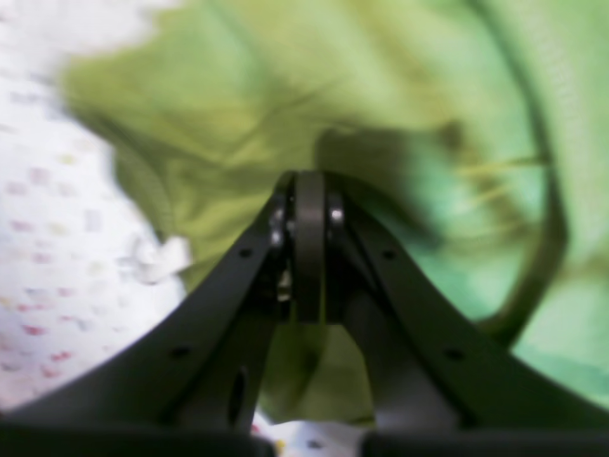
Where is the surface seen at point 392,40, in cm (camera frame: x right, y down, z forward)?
(3.1, -6.5, 11.9)

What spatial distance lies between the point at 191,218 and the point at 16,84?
126 millimetres

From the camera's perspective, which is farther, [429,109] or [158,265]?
[158,265]

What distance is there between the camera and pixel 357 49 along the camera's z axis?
0.402ft

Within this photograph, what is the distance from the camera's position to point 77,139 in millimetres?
187

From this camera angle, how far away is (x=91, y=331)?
0.754 ft

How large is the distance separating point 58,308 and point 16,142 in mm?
106

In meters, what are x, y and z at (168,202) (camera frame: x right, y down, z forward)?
(-0.066, -0.013, 0.171)

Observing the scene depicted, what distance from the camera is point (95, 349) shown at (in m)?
0.234

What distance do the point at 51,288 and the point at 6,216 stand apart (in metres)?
0.053

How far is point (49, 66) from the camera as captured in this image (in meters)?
0.179

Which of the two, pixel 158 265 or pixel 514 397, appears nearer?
pixel 514 397

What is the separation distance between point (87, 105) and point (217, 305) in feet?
0.497

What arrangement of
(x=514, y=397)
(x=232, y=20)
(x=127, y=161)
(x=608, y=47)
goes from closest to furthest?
1. (x=514, y=397)
2. (x=608, y=47)
3. (x=232, y=20)
4. (x=127, y=161)

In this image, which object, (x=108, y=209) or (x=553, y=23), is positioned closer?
(x=553, y=23)

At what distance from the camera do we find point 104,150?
18.3 centimetres

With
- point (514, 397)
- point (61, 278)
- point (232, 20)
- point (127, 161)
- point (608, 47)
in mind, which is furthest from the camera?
point (61, 278)

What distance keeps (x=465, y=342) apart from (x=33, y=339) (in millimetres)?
300

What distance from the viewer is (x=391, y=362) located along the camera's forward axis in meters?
0.069

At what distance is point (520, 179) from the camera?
0.112 metres

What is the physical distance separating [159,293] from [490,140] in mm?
181

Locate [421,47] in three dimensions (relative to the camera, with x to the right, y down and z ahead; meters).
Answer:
(0.040, -0.062, 0.118)

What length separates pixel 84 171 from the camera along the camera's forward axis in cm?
19.2
